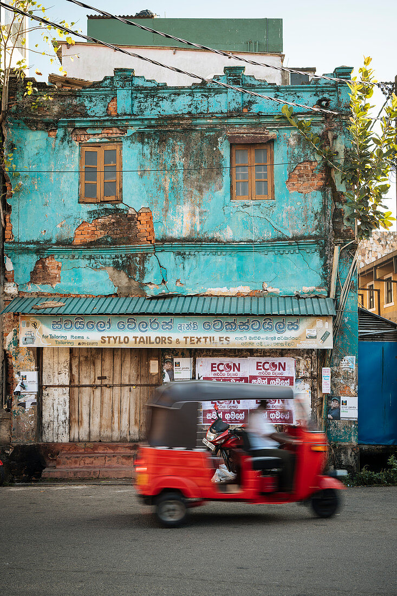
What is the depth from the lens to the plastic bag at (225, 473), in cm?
772.3
